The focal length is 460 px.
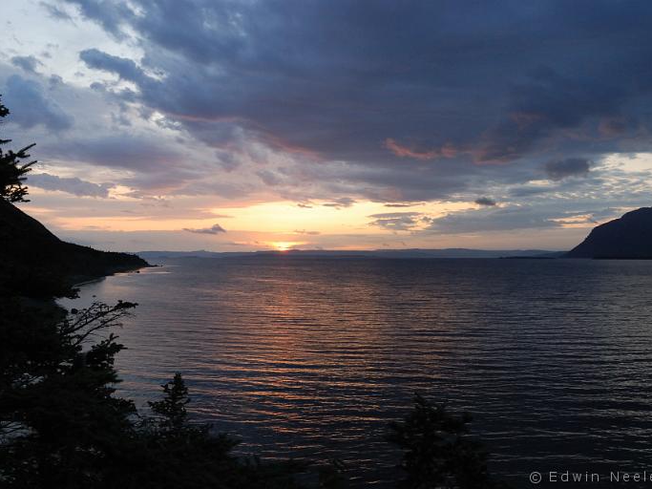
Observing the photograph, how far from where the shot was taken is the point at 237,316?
73.1 metres

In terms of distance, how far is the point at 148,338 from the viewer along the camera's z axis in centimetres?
5305

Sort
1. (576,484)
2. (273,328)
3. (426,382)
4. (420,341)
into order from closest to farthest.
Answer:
1. (576,484)
2. (426,382)
3. (420,341)
4. (273,328)

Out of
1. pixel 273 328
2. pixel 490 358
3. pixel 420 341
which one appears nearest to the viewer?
pixel 490 358

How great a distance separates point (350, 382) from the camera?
35.3m

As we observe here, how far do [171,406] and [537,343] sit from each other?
41.2m

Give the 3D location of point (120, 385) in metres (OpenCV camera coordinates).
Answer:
(-15.13, 10.41, 33.85)

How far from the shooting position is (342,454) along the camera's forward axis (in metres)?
23.2

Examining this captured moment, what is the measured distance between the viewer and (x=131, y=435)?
36.3 ft

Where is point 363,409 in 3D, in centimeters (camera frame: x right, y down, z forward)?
(241, 1064, 2937)

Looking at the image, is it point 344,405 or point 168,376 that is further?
point 168,376

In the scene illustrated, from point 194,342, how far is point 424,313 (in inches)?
1577

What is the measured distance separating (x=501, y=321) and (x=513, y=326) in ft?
15.3

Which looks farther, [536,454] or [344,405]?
[344,405]

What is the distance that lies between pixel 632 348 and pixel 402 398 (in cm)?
3014

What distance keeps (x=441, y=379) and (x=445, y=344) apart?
14.6m

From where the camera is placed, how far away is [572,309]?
250ft

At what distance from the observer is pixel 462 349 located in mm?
47037

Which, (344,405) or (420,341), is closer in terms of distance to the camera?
(344,405)

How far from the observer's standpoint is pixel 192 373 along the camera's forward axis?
3735cm

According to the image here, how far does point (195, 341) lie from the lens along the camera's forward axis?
51279 millimetres

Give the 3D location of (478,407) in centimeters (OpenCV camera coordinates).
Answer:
(983, 1049, 2918)

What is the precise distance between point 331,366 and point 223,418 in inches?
571
